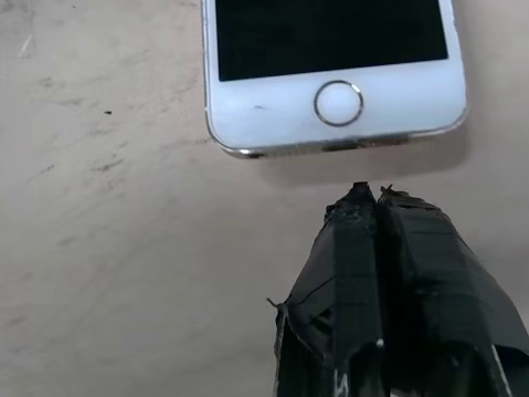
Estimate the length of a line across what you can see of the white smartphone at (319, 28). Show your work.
True size ~ 5.7 cm
Opposite edges: (204, 33), (454, 24)
Size in the image = sqrt((454 - 204)**2 + (33 - 24)**2) = 250 px
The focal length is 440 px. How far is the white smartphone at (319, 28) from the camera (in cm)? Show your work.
Distance from the camera = focal length * true size / size in the image = 440 * 5.7 / 250 = 10.0 cm
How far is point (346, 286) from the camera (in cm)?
6.4
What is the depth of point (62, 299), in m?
0.107
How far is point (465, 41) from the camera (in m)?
0.112
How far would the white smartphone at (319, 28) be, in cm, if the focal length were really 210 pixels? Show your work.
Distance from the camera = focal length * true size / size in the image = 210 * 5.7 / 250 = 4.8 cm
